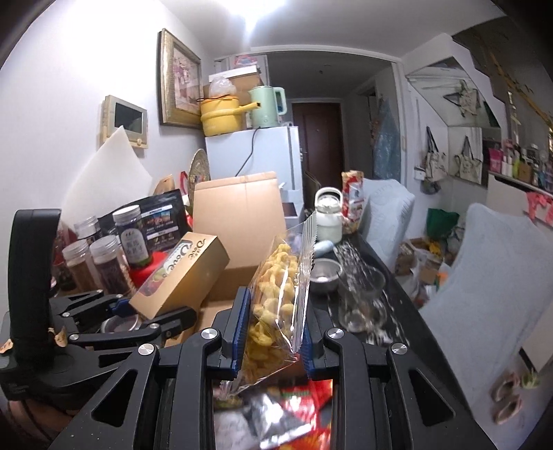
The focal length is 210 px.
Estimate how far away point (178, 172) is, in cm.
93.1
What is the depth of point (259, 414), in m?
0.208
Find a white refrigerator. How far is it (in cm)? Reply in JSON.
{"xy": [277, 152], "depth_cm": 107.7}
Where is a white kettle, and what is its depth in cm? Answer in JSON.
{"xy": [327, 204], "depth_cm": 69.1}
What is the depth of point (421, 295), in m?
1.256
